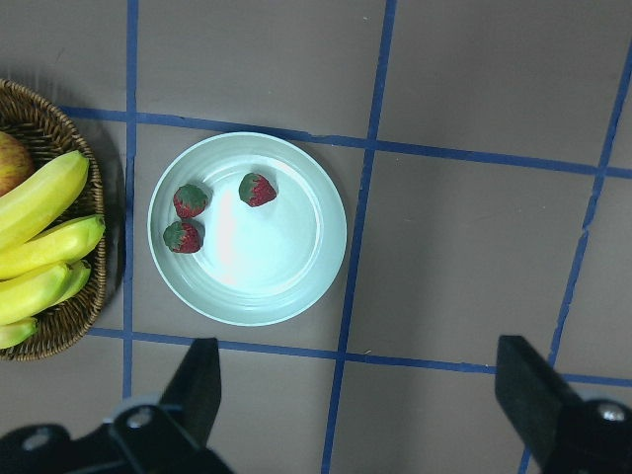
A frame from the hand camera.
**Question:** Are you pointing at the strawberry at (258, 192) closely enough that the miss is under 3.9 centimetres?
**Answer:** no

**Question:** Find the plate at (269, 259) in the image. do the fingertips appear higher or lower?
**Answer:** lower

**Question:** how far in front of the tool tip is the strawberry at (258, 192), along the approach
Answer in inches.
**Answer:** 11.5 inches

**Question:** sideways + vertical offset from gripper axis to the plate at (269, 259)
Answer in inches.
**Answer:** left 3.0 inches / down 2.1 inches

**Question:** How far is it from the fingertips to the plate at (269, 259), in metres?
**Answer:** 0.333 metres

